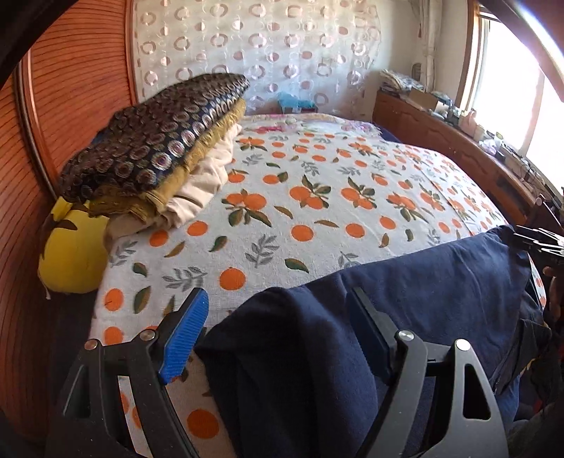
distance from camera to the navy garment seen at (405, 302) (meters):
0.148
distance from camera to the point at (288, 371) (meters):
0.111
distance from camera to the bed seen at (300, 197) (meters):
0.248
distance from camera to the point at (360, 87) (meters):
1.655
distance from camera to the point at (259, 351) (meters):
0.120
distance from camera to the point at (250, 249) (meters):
0.193
